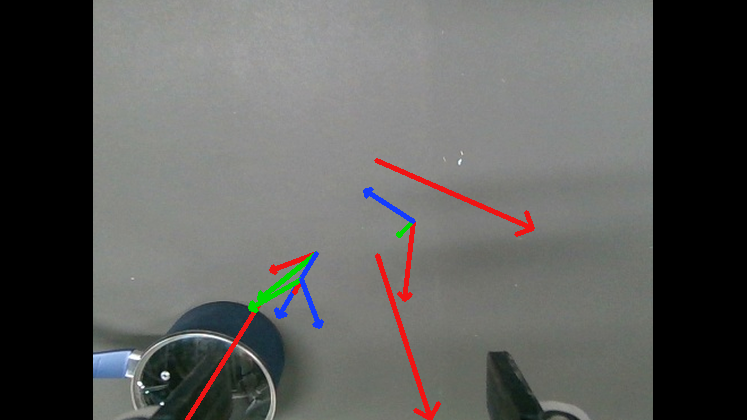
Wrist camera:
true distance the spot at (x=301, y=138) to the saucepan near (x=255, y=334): 250 millimetres
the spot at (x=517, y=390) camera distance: 120 millimetres
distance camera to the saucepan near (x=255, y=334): 553 millimetres
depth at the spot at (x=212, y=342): 511 millimetres
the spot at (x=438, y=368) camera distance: 605 millimetres
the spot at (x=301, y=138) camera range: 525 millimetres
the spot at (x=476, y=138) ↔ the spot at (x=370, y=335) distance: 295 millimetres
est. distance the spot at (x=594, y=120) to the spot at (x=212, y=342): 519 millimetres
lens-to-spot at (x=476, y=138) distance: 521 millimetres
